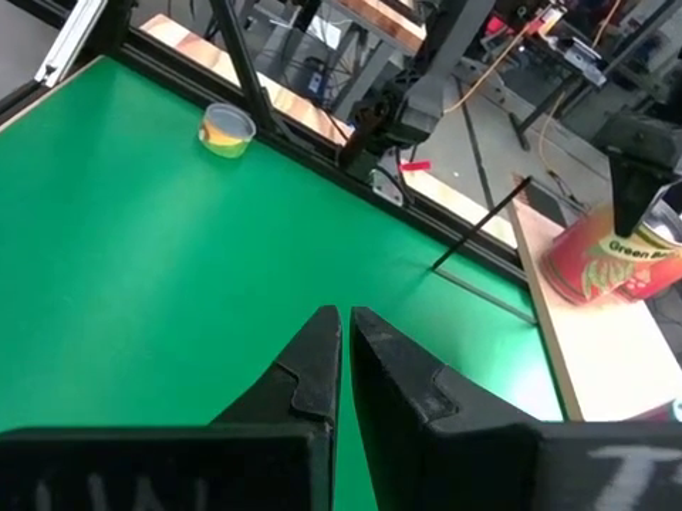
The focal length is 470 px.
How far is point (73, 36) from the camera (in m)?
0.504
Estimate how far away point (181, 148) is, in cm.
54.0
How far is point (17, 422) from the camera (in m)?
0.289
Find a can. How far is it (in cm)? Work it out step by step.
Location: (591, 260)
Edges: (590, 211), (631, 277)
Apparent size = √((631 − 590)² + (277 − 211)²) = 78 px
Actual size ≈ 6.8 cm
Distance from the camera = focal length × actual size / apparent size = 470 × 6.8 / 78 = 41.0 cm
